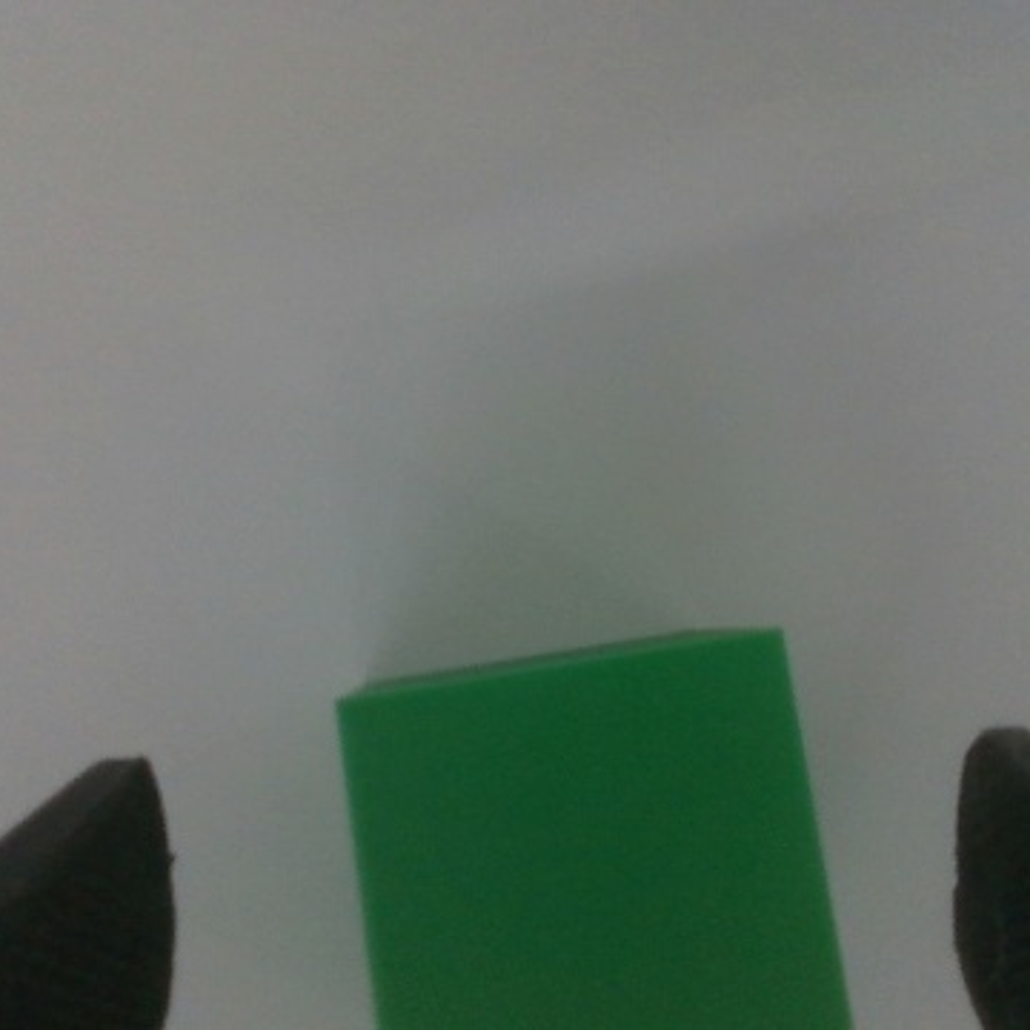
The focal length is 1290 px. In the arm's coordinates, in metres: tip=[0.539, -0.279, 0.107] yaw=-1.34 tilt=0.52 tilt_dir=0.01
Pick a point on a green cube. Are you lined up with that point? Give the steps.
Green cube: at (599, 834)
Where the gripper would land: (551, 833)
Gap right in the image ≈ 0.005 m
Gap up in the image ≈ 0.000 m
Image right, in the arm's axes = (cos(yaw), sin(yaw)) = (cos(-1.34), sin(-1.34)) = (0.229, -0.973)
Image up, in the arm's axes = (-sin(yaw), cos(yaw)) = (0.973, 0.229)
Move = gap right · image right + gap up · image up = 0.005 · (0.229, -0.973) + 0.000 · (0.973, 0.229) = (0.001, -0.005) m
Target = tip + move = (0.539, -0.279) + (0.001, -0.005) = (0.540, -0.284) m
Distance to move = √(0.001² + (-0.005)²) = 0.005 m
Lined up (within 0.02 m)? 0.005 < 0.02, so yes
